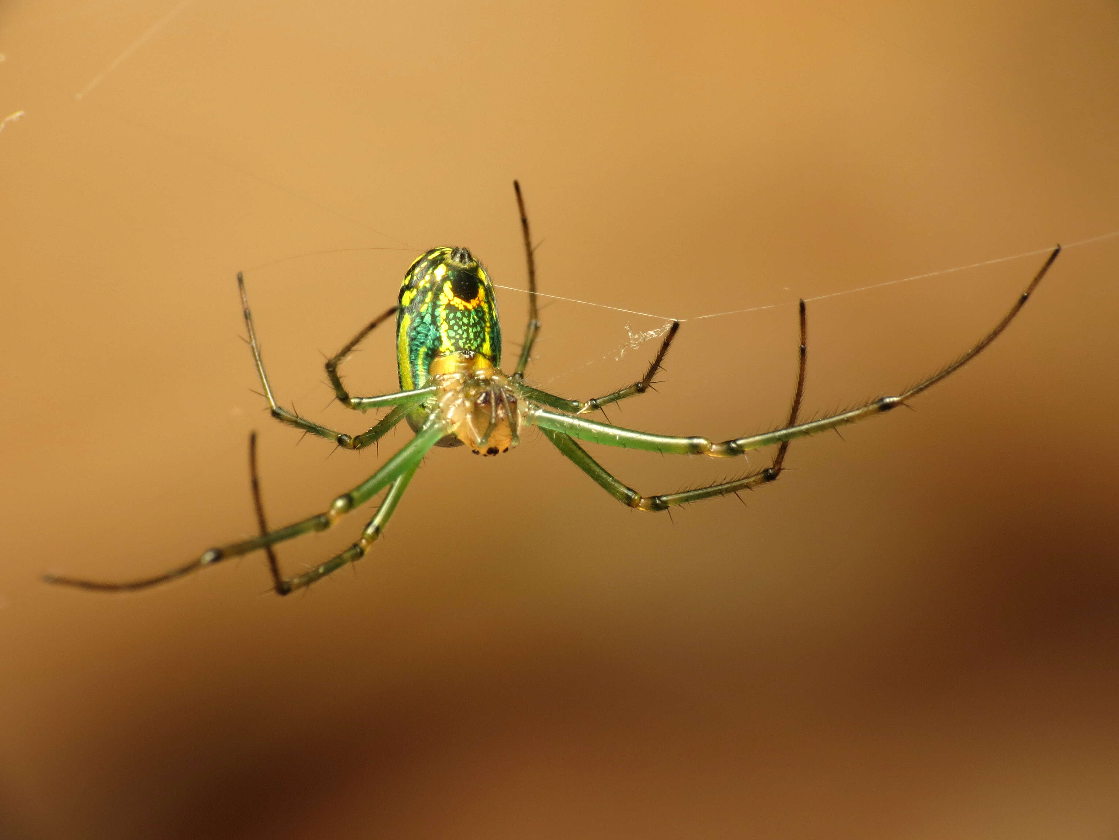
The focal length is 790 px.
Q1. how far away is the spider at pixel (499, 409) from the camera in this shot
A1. 0.022 m

